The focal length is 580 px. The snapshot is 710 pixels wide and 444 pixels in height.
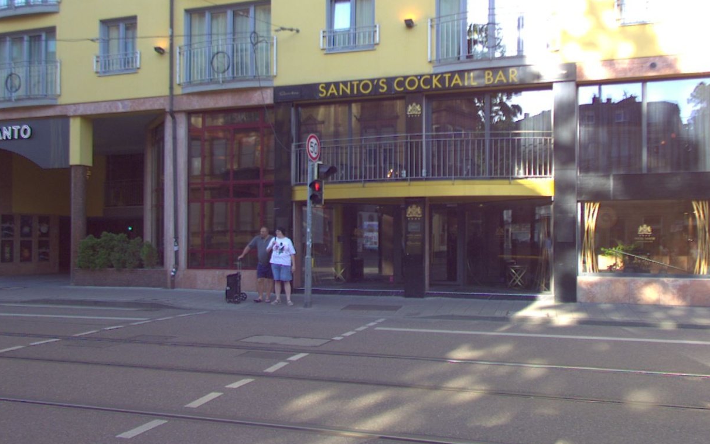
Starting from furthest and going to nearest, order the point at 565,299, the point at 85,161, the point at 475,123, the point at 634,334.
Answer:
the point at 85,161
the point at 475,123
the point at 565,299
the point at 634,334

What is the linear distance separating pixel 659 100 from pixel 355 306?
815 cm

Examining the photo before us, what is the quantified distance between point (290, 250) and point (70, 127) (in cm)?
871

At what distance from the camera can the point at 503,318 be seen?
11143 mm

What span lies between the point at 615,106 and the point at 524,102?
2.06m

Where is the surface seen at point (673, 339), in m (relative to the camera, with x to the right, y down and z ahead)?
(4.87, 1.74, 8.81)

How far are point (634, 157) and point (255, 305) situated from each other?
9.21 meters

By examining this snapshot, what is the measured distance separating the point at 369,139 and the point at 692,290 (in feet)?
26.7

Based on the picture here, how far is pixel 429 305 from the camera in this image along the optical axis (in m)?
12.9

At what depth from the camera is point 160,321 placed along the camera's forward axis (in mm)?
10887

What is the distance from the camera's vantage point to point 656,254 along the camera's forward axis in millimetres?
15977

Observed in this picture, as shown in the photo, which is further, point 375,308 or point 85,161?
point 85,161

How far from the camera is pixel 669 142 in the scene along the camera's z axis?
1284 centimetres

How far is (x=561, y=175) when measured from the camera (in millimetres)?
13078

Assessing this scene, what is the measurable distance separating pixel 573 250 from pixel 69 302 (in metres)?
11.9

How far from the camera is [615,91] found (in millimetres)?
13250

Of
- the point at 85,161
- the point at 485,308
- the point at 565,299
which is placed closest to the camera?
the point at 485,308

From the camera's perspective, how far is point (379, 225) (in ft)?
79.2

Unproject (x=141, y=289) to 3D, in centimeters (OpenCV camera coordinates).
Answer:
(-594, 183, 1643)

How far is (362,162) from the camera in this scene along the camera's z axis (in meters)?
15.1

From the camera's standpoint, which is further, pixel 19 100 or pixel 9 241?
pixel 9 241

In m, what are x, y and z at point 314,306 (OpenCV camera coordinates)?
(-0.90, 1.85, 13.16)

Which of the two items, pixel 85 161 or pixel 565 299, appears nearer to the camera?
pixel 565 299
